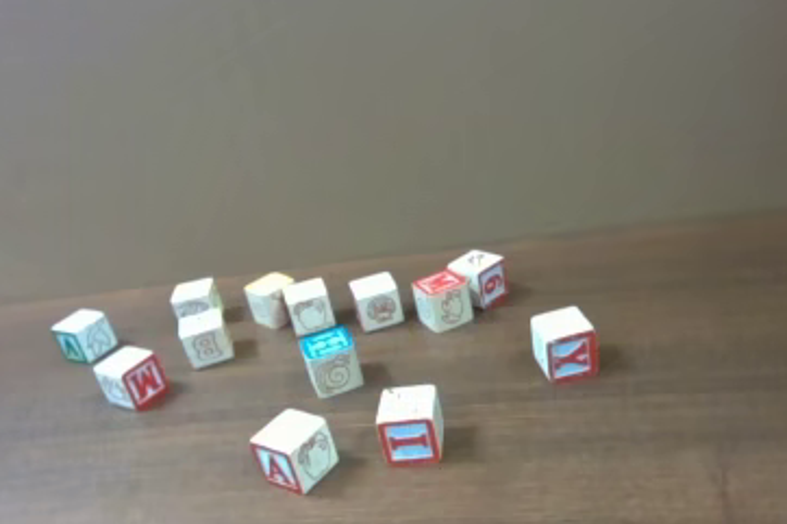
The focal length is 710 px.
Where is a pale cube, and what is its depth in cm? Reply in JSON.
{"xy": [83, 333], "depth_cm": 53.2}
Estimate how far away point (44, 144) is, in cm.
59.2
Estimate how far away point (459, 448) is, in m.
0.376
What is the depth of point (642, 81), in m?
0.518
